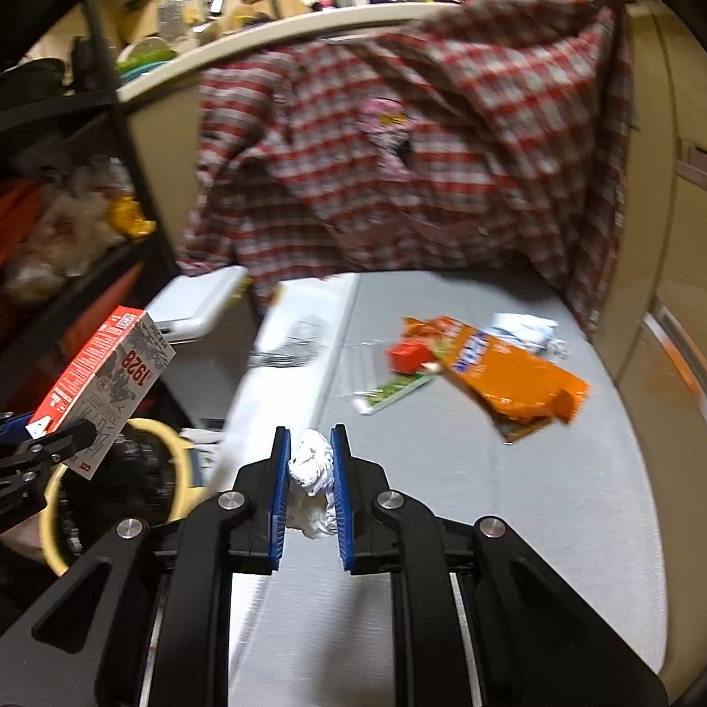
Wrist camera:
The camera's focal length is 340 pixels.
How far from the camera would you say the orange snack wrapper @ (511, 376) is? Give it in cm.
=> 32 cm
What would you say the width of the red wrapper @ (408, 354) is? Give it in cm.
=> 5 cm
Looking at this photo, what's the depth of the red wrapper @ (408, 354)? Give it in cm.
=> 38 cm
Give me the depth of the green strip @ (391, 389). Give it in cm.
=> 38 cm
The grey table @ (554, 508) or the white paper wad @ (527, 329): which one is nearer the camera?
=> the grey table
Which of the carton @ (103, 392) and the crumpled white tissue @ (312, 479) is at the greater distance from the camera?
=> the carton
